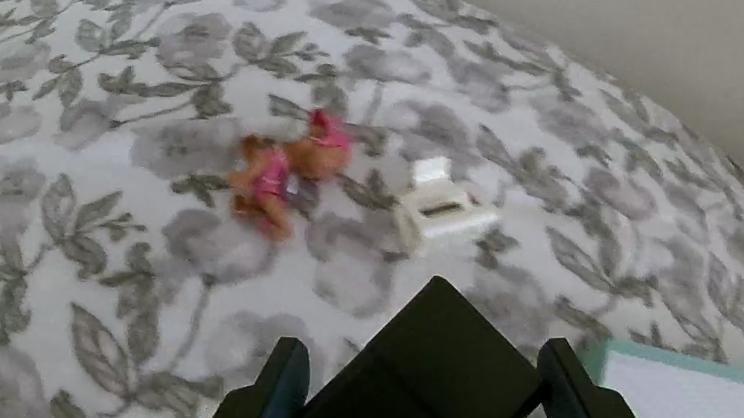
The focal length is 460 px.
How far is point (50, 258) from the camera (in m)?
0.200
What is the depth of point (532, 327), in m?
0.262
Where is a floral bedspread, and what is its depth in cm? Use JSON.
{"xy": [42, 271], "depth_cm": 19.5}
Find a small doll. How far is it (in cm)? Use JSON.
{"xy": [262, 187], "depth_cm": 23.9}
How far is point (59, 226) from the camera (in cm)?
21.0
